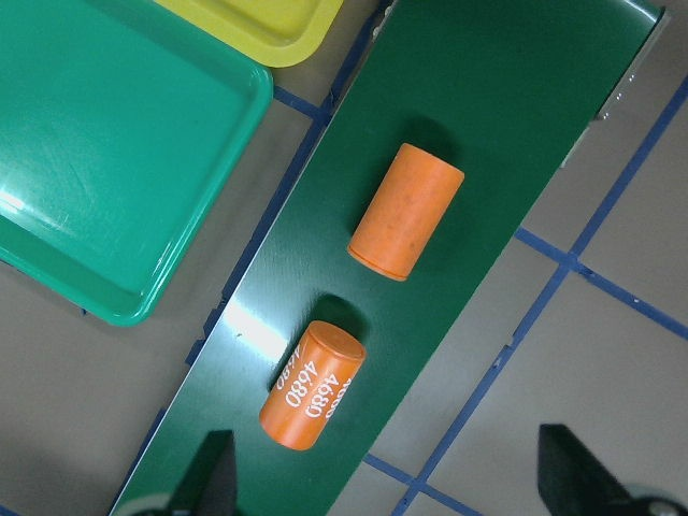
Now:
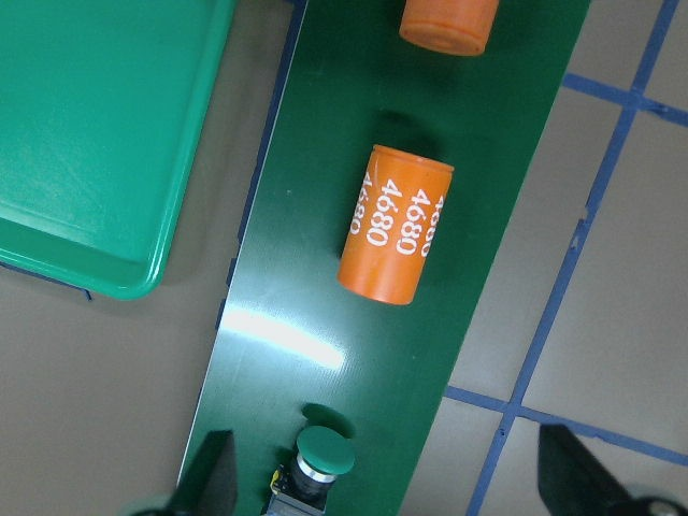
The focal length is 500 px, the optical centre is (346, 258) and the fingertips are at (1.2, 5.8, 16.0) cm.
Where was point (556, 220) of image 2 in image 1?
[486, 341]
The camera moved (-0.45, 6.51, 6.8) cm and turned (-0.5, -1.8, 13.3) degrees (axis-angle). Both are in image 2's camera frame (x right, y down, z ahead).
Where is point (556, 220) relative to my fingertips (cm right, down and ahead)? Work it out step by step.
In image 1: (486, 341)
Lens distortion: small
Without the rotation = (486, 341) rotated by (0.5, 1.8, -13.3) degrees = (518, 301)
Disparity in y = 301 - 220 = 81 px
Pixels from centre = 301 - 258 = 43 px
Depth = (focal length × move down - pixels from centre × move ahead) / disparity = (500 × 6.51 - 43 × 6.8) / 81 = (3255 - 292.4) / 81 = 2962.6 / 81 = 36.6 cm
Right of the camera = (x - centre x) × depth / focal length = (556 - 346) × 36.6 / 500 = 15.4 cm
Down from the camera = (y - centre y) × depth / focal length = (220 - 258) × 36.6 / 500 = -2.8 cm
Offset = (right, down, depth) - fingertips = (15.4, -2.8, 36.6) - (1.2, 5.8, 16.0) = (14.2, -8.6, 20.6) cm
Between the fingers? no
